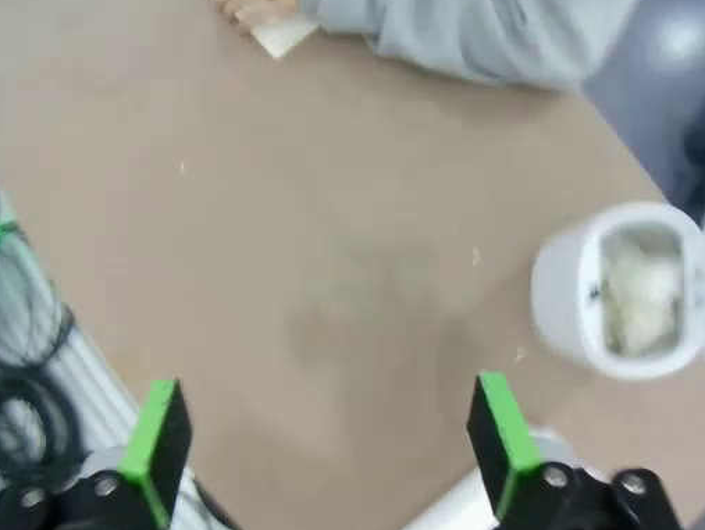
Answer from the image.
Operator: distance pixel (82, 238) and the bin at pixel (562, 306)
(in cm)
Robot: 51.3 cm
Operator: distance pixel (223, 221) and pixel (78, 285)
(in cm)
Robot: 19.5 cm
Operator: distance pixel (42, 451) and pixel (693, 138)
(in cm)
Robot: 185.9 cm
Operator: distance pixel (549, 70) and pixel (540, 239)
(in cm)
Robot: 17.4 cm
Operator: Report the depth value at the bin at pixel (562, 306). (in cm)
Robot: About 40.7 cm.
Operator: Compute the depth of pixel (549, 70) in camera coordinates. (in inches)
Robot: Close to 17.3 in.
